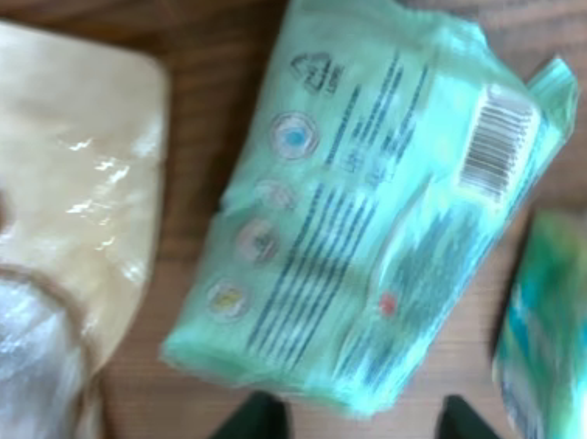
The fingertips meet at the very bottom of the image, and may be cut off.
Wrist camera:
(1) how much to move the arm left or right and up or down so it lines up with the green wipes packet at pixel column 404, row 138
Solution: 0.013 m right, 0.039 m up.
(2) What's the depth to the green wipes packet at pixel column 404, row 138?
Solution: Around 0.126 m.
